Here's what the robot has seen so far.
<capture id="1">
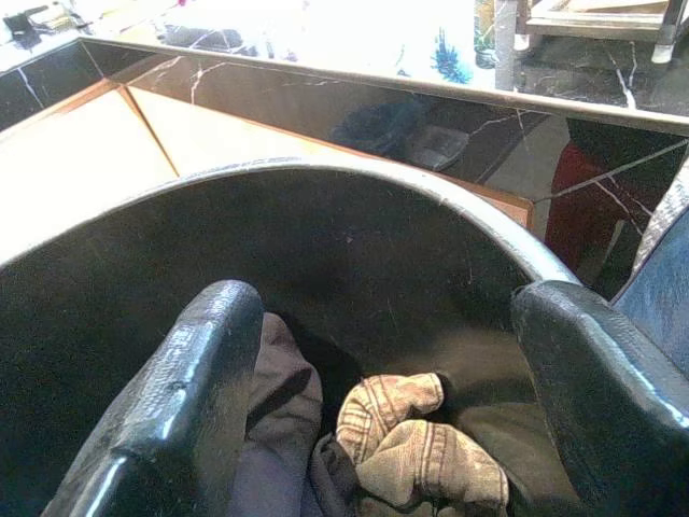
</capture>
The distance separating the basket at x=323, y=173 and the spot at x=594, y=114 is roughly 21.3 cm.
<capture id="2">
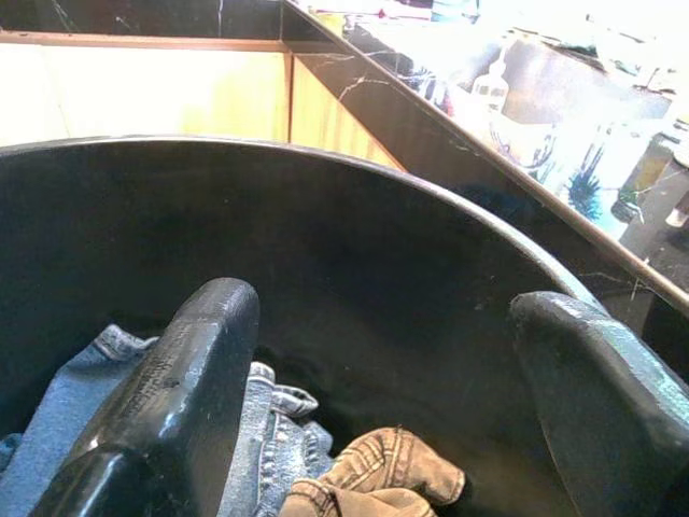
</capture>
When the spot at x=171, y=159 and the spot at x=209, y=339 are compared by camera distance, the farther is the spot at x=171, y=159.
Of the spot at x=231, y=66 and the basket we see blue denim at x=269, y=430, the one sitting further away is the spot at x=231, y=66.
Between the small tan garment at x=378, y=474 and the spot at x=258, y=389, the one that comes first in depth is the small tan garment at x=378, y=474.
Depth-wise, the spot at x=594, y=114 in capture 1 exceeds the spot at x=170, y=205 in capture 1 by 5.8 cm.
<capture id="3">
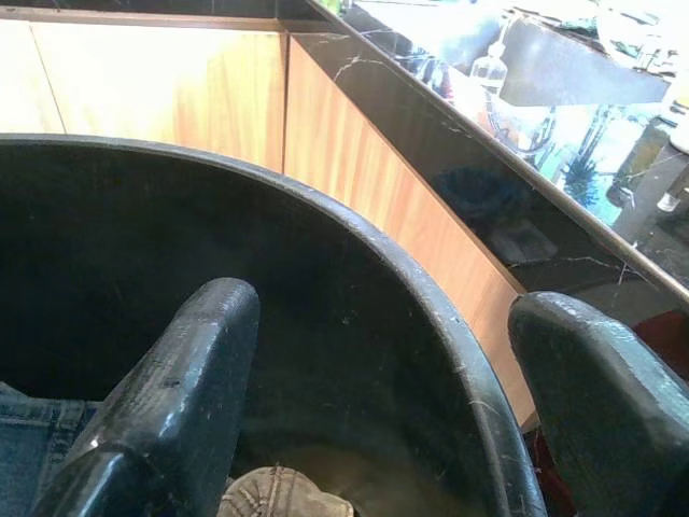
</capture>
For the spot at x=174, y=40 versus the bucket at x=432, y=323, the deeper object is the spot at x=174, y=40.
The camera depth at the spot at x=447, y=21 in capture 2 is 104.9 cm.
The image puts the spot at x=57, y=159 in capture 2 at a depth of 22.3 cm.
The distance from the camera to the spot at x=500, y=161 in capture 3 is 43.1 cm.
